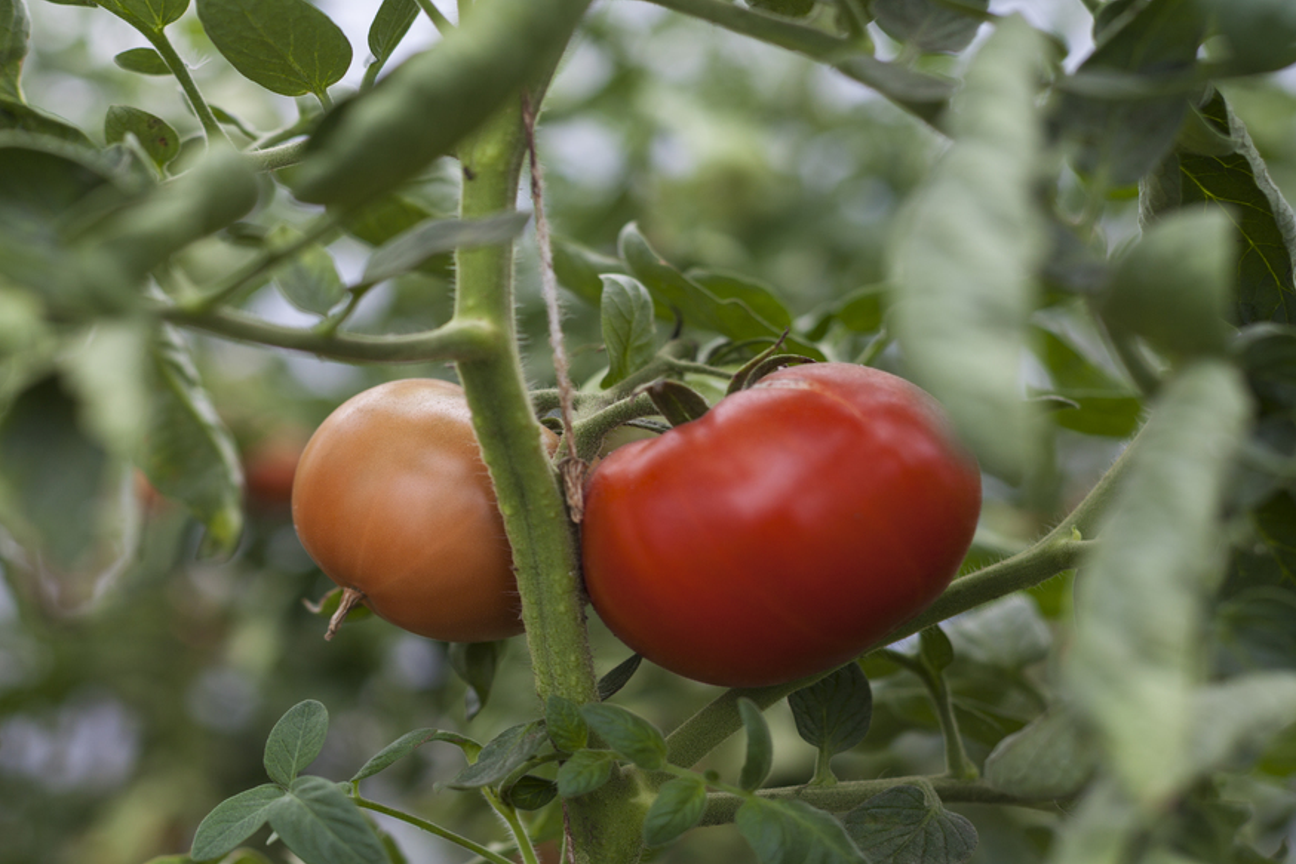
- distance from camera to the ripening tomato at (779, 528)? (in metres) Leave out the unit.
= 0.290
- Report the longest visible dimension of the ripening tomato at (779, 528). (in metres) Leave out the unit.
= 0.083
- Let's figure out how wide the hairy green stem at (187, 85) is. (in metres) Leave out the unit.
= 0.003
